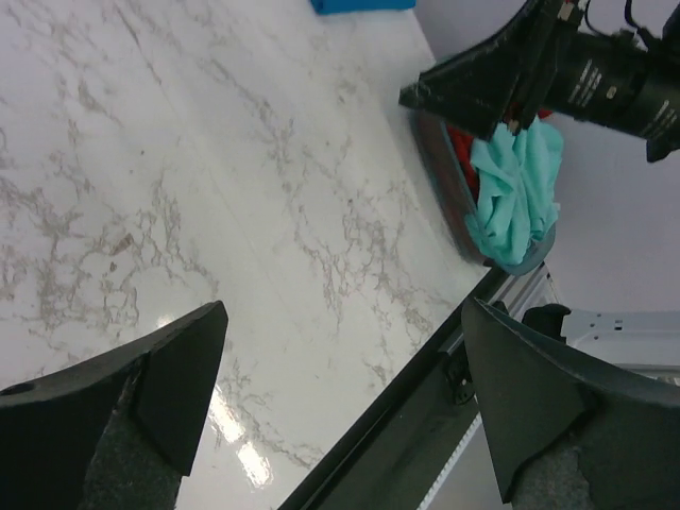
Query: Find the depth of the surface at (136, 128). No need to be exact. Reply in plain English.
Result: Close to 398 mm.
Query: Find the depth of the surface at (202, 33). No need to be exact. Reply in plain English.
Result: Close to 462 mm.
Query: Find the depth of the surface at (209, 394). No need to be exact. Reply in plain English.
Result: Close to 133 mm.
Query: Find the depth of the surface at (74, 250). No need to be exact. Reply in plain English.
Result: Close to 347 mm.
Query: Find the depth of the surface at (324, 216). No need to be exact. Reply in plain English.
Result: Close to 523 mm.
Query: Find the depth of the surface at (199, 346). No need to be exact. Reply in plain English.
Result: Close to 122 mm.
